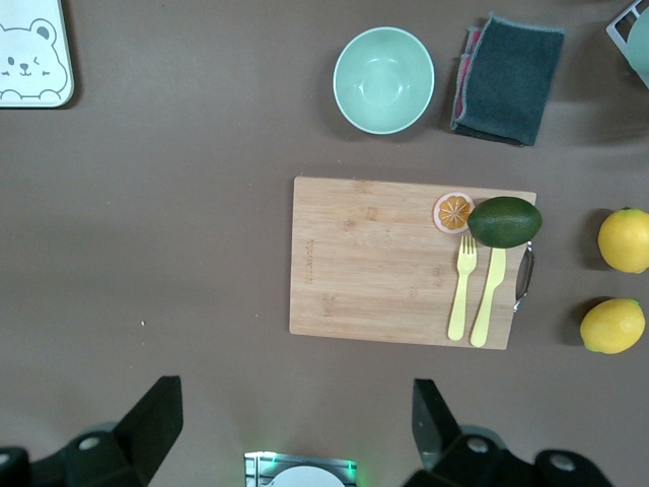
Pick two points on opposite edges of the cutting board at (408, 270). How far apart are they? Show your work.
True size: about 23.6 cm
Edge pixels: (404, 341), (415, 184)
Size in pixels = sqrt((415 - 404)^2 + (341 - 184)^2) = 157 px
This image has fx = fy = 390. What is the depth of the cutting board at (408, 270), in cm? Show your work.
Distance = focal length * true size / size in pixels = 390 * 23.6 / 157 = 58.6 cm
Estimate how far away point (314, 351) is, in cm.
62.1
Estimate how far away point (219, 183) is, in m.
0.56
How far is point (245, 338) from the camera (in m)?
0.62
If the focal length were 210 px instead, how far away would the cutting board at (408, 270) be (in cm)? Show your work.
Distance = focal length * true size / size in pixels = 210 * 23.6 / 157 = 31.6 cm
